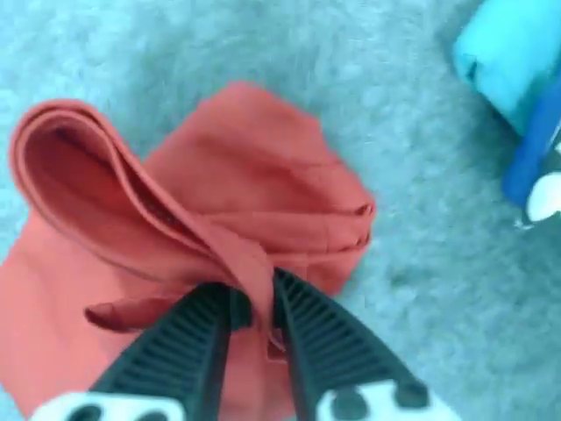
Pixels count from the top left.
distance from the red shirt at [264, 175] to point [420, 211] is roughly 8.0 centimeters
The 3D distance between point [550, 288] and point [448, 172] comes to 7.4 centimeters.
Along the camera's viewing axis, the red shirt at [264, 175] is 16.8 centimeters out.
